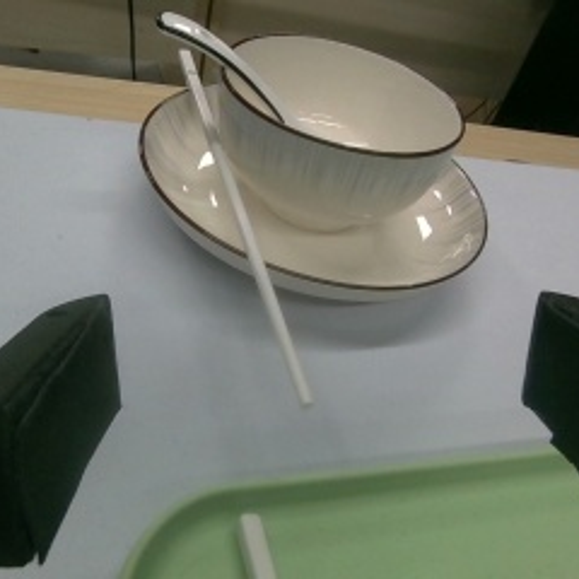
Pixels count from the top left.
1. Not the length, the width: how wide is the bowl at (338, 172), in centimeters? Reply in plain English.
The real-world width of the bowl at (338, 172) is close to 10 cm.
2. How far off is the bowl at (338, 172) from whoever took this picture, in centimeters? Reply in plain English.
The bowl at (338, 172) has a depth from the camera of 21 cm.
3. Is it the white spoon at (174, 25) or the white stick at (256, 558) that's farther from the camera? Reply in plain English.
Depth comparison of the white spoon at (174, 25) and the white stick at (256, 558): the farther is the white spoon.
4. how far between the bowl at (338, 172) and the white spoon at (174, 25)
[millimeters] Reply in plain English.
The distance separating the bowl at (338, 172) and the white spoon at (174, 25) is roughly 91 mm.
